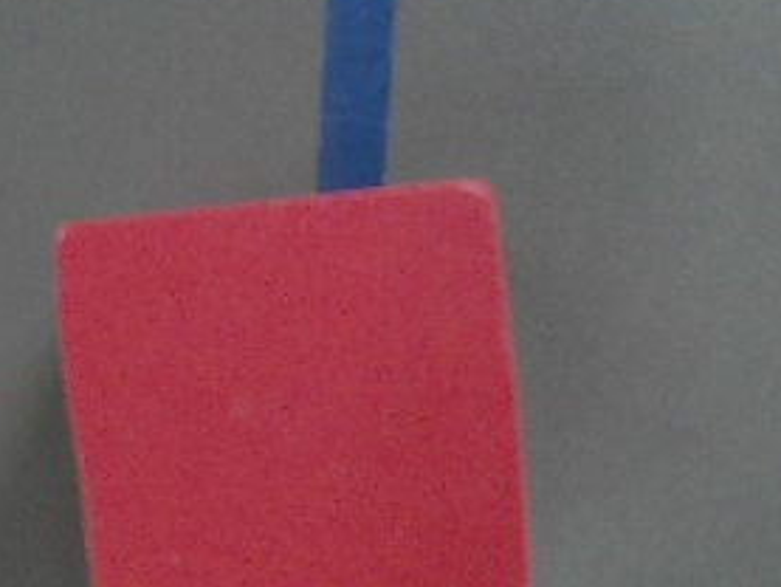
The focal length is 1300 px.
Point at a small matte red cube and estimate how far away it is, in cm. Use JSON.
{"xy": [291, 385], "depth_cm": 14.6}
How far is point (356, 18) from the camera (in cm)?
19.0
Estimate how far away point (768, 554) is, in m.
0.195
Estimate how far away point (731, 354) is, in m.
0.192
